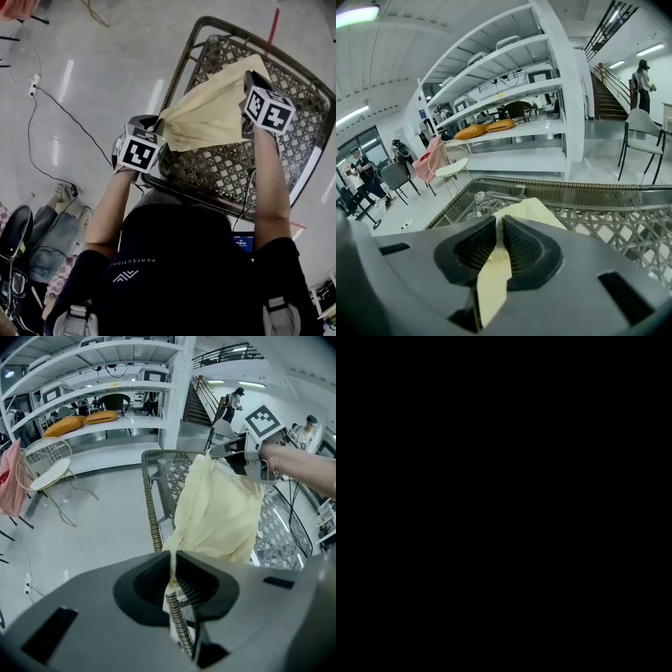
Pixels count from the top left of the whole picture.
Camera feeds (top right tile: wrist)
- depth reading for the spot at pixel (x=411, y=211): 122 cm
- true distance the spot at pixel (x=411, y=211) to the spot at pixel (x=554, y=179): 226 cm
- closer to viewer the spot at pixel (x=455, y=103) vs the spot at pixel (x=581, y=138): the spot at pixel (x=581, y=138)
- more distant: the spot at pixel (x=554, y=179) or the spot at pixel (x=465, y=153): the spot at pixel (x=465, y=153)
- the spot at pixel (x=580, y=143) depth from viewpoint: 112 cm
